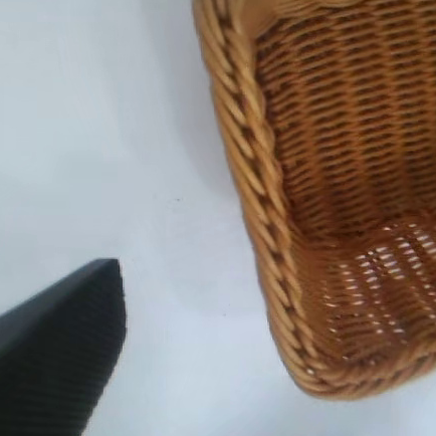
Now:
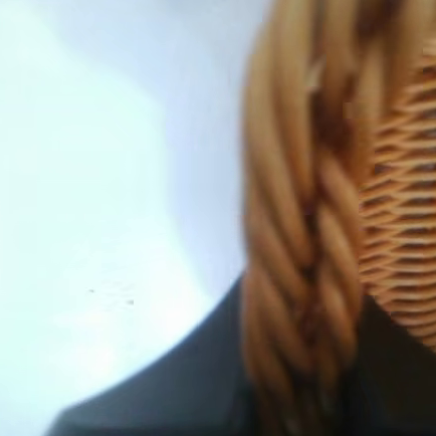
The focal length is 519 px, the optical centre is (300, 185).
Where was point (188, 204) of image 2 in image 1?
[197, 122]
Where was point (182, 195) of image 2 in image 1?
[192, 116]
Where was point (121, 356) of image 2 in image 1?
[170, 230]
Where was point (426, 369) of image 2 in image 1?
on the gripper
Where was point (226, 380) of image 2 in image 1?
on the gripper
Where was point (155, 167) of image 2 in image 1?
[174, 100]
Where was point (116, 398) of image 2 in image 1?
on the gripper
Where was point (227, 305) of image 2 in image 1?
on the gripper
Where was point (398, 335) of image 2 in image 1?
on the gripper
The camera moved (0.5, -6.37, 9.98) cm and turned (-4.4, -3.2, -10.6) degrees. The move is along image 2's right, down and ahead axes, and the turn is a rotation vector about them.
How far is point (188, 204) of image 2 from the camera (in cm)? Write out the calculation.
In image 1: (197, 122)
Lens distortion: small
Without the rotation = (197, 122) rotated by (4.4, 3.2, 10.6) degrees = (243, 67)
Parallax in y = 67 - 204 = -137 px
Pixels from centre = 67 - 185 = -118 px
Depth = (focal length * move down - pixels from centre * move ahead) / parallax = (519 * (-6.37) - (-118) * 9.98) / (-137) = (-3306.03 - (-1177.64)) / (-137) = -2128.39 / (-137) = 15.5 cm
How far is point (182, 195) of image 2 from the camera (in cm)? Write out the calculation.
In image 1: (192, 116)
Lens distortion: small
Without the rotation = (192, 116) rotated by (4.4, 3.2, 10.6) degrees = (239, 60)
Parallax in y = 60 - 195 = -135 px
Pixels from centre = 60 - 185 = -125 px
Depth = (focal length * move down - pixels from centre * move ahead) / parallax = (519 * (-6.37) - (-125) * 9.98) / (-135) = (-3306.03 - (-1247.5)) / (-135) = -2058.53 / (-135) = 15.2 cm
